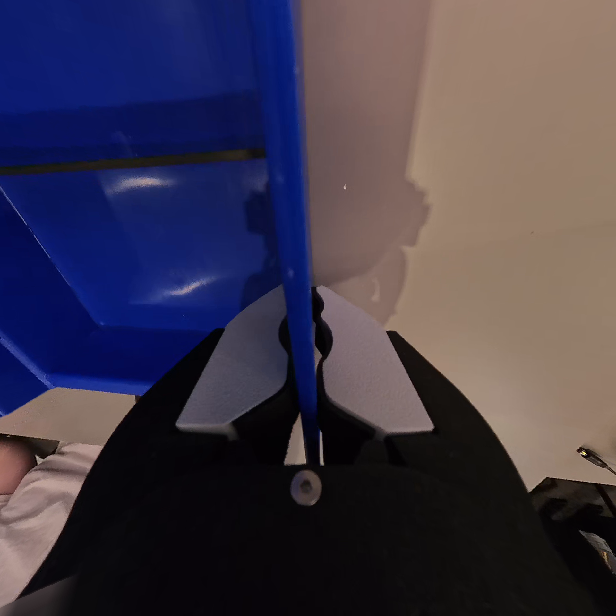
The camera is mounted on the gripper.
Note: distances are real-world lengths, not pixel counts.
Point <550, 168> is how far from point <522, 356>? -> 121 mm.
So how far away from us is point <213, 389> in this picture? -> 71 mm.
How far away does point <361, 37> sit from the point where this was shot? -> 97 mm.
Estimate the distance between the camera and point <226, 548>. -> 41 mm.
